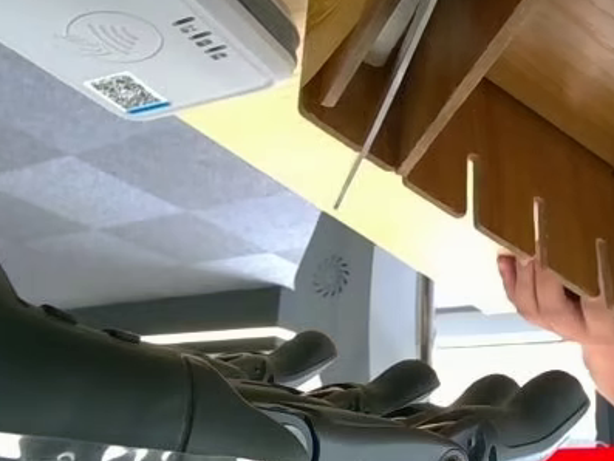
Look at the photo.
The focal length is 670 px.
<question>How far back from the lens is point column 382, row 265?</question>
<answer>53.2 inches.</answer>
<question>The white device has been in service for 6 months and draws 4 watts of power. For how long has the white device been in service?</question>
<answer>The white device has been in service for 6 months.</answer>
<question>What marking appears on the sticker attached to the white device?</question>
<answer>The sticker bears a QR code.</answer>
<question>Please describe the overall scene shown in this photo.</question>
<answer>A dark robotic hand extends along the bottom of a tilted indoor view. Above it, a white electronic device and a brown wooden holder with slots are seen at a pale yellow surface. A person's hand is touching the wooden holder on the right.</answer>
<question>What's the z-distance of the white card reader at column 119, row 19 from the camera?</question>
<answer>8.7 inches.</answer>
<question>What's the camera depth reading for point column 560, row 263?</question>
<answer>7.7 inches.</answer>
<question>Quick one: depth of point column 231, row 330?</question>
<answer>132.3 inches.</answer>
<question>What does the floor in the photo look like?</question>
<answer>The floor is grey, with a pattern of lighter and darker squares.</answer>
